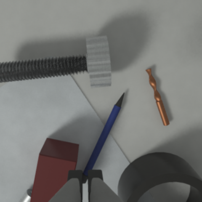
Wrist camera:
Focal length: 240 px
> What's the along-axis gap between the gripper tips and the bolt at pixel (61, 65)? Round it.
approximately 9 centimetres
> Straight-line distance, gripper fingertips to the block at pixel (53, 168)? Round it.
approximately 8 centimetres
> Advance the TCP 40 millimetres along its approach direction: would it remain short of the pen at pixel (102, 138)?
yes
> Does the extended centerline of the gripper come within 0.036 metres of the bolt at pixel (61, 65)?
no
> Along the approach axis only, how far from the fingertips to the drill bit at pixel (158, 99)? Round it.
approximately 11 centimetres
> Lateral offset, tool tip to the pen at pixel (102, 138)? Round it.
2 centimetres right
